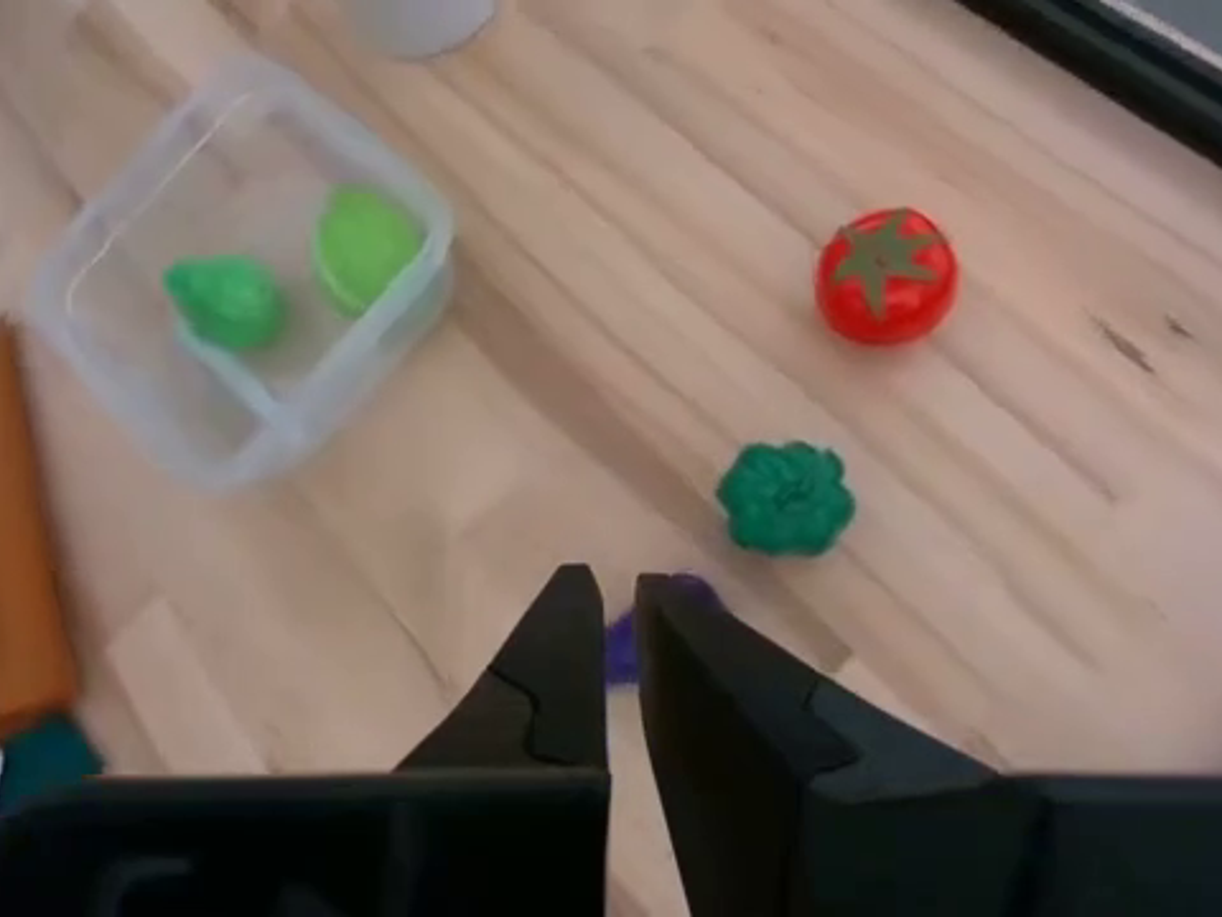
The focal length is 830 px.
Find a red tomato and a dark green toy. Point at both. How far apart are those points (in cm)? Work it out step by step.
Red tomato: pixel (889, 268), depth ≈ 31.9 cm
Dark green toy: pixel (787, 500), depth ≈ 30.1 cm
Offset in the image plane ≈ 10.0 cm
Depth offset = 31.9 − 30.1 = 1.8 cm
Straight-line distance = √(offset in the image plane² + depth offset²) = √(10.0² + 1.8²) = 10.2 cm
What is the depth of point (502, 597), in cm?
37.1
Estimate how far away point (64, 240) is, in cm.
39.6
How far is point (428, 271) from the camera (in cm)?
34.9
